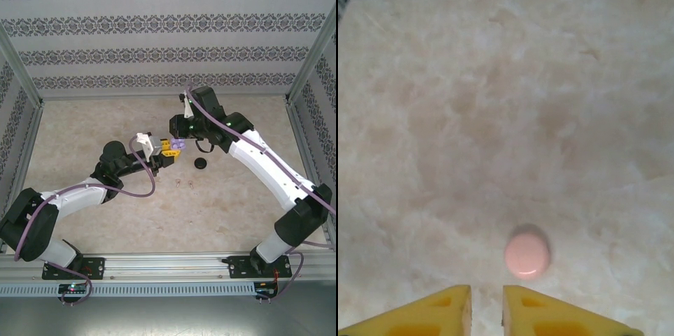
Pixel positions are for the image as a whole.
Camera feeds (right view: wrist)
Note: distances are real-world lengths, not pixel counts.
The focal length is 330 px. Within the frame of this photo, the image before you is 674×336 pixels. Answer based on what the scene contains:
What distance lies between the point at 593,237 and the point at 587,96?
0.549 ft

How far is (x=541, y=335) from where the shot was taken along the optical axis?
7.1cm

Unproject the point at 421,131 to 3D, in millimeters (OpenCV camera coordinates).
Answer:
(-124, -53, 482)

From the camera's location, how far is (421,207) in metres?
0.441

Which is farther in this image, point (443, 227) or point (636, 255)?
point (443, 227)

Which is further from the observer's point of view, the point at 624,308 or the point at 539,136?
the point at 539,136

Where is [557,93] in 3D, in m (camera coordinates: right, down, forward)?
(0.064, -0.093, 0.424)

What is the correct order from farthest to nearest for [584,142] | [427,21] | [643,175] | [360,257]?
[427,21]
[360,257]
[584,142]
[643,175]

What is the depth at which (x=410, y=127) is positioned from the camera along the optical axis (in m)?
0.492

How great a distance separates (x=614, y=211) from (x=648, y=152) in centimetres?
7.3

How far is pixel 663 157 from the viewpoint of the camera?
1.168 ft

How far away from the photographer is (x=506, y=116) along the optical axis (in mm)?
439

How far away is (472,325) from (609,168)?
0.232m

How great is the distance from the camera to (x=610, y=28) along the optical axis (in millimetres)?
426

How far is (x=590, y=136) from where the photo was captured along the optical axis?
1.282 ft

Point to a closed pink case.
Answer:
(527, 254)

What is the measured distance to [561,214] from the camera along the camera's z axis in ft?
1.225

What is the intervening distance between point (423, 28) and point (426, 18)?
0.065ft
